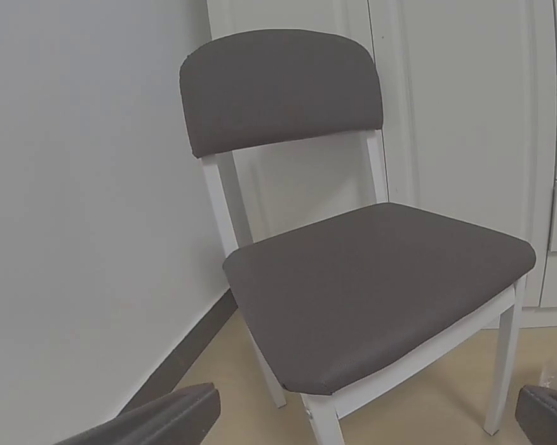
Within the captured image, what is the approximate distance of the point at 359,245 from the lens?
49.3 centimetres

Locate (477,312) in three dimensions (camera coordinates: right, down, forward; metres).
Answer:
(0.250, 0.118, 0.360)

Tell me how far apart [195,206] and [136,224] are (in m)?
0.242

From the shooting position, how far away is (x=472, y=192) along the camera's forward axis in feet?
2.181

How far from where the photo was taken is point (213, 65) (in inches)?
20.88

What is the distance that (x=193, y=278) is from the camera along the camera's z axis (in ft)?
3.407

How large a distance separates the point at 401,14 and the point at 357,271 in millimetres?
555

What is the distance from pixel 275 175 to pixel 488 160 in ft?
1.699

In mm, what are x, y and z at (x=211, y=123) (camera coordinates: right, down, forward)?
(-113, -161, 540)

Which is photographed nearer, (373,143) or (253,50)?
(253,50)

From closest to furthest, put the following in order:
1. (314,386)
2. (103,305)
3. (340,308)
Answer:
(314,386) < (340,308) < (103,305)

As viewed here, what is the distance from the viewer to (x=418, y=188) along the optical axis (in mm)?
716

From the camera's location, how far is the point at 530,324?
717mm

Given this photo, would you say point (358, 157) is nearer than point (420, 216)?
No

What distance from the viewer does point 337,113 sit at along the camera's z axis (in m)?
0.611

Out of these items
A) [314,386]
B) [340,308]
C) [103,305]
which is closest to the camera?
[314,386]

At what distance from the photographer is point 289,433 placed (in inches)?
26.42

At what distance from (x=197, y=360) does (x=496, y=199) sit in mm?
959

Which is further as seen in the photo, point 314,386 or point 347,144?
point 347,144

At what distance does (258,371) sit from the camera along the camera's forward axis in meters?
0.896

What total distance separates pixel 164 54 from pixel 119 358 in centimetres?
82.6

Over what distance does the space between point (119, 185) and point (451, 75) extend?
80.9 centimetres

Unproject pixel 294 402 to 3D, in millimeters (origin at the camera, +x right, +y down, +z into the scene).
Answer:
(23, 443, 760)
